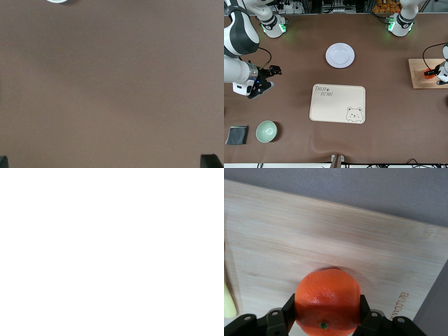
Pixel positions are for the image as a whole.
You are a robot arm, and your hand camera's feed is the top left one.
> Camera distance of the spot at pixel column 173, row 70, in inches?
18.3 in
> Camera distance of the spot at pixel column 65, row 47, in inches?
20.0 in
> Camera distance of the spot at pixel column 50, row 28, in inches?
19.8 in
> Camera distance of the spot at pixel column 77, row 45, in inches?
19.7 in
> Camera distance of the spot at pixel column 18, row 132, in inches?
24.1 in
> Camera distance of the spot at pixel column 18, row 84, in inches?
22.3 in
